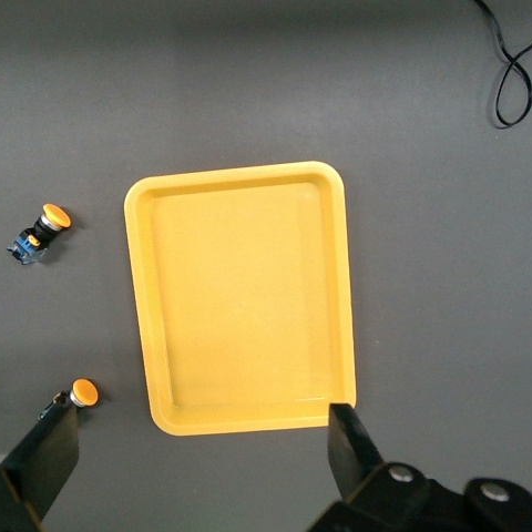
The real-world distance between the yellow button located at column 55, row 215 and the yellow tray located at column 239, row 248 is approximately 0.23 metres.
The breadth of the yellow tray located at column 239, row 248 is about 0.26 metres.
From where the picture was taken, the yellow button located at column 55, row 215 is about 0.53 metres away.
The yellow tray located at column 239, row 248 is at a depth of 0.55 metres.
